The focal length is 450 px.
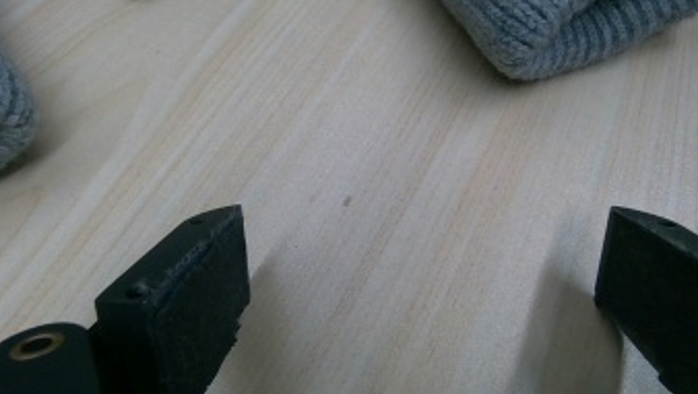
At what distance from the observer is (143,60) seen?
14.6 cm

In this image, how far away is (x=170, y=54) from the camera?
0.480 feet

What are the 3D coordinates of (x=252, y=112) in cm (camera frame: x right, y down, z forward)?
(-2.8, -2.5, 13.3)

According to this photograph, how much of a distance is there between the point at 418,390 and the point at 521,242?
44mm

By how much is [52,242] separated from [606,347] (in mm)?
136

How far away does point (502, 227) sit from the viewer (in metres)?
0.112

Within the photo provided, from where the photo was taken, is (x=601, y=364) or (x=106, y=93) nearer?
(x=601, y=364)

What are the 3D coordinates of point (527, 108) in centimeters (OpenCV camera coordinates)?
(5.3, -2.6, 12.9)

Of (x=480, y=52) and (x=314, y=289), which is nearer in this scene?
(x=314, y=289)

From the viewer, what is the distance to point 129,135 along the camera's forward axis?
13.2cm

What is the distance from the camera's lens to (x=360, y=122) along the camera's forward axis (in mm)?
130

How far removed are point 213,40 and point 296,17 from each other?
0.028 metres

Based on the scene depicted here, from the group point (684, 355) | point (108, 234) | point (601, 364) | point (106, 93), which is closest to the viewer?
point (684, 355)

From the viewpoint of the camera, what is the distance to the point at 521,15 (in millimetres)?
113

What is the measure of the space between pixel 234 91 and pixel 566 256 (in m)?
0.104

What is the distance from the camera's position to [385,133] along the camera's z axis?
12.7 centimetres

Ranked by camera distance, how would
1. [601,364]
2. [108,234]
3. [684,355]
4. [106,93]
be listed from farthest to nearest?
[106,93] → [108,234] → [601,364] → [684,355]

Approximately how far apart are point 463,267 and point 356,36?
83mm

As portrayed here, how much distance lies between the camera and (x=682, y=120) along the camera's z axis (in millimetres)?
124

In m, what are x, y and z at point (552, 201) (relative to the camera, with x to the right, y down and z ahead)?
(0.054, 0.001, 0.114)

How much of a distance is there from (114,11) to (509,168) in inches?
5.47

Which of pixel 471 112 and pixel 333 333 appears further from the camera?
pixel 471 112

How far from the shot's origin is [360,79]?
137 millimetres
